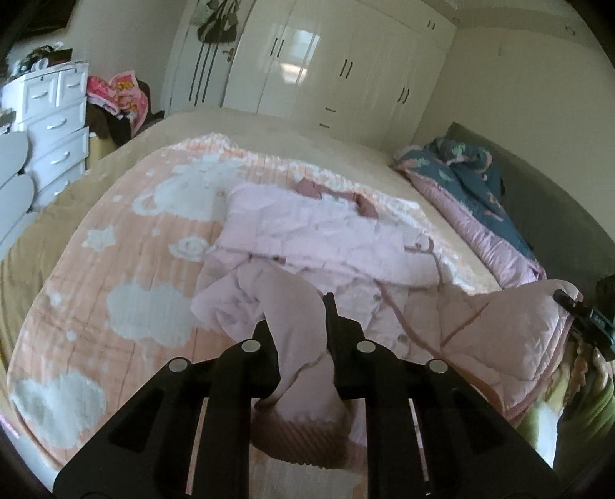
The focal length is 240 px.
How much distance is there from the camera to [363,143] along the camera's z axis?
2731 millimetres

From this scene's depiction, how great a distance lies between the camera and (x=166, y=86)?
225.6cm

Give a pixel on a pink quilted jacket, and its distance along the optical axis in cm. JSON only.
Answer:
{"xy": [326, 238], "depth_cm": 38.4}

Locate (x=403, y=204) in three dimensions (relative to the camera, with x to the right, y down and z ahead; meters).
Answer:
(0.387, -0.163, 0.893)

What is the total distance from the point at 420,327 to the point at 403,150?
5.449 feet

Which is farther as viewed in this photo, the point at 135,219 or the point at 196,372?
the point at 135,219

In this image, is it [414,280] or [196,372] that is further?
[414,280]

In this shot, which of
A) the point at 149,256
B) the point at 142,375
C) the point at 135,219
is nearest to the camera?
the point at 142,375

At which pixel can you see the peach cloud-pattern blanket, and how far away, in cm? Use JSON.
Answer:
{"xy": [127, 268], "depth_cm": 27.4}

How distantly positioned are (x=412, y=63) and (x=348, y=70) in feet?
2.821

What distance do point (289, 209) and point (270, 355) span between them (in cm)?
35.3

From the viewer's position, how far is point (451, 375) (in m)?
0.060

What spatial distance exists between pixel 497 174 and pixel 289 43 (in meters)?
2.341

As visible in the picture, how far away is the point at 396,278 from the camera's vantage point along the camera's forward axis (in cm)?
41.4

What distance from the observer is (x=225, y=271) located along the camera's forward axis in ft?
1.034

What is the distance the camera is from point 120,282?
254mm

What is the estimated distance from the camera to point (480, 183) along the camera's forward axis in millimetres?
1112

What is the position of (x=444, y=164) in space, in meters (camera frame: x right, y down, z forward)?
(0.893, -0.527, 1.298)

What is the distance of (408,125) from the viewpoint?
261.7 centimetres
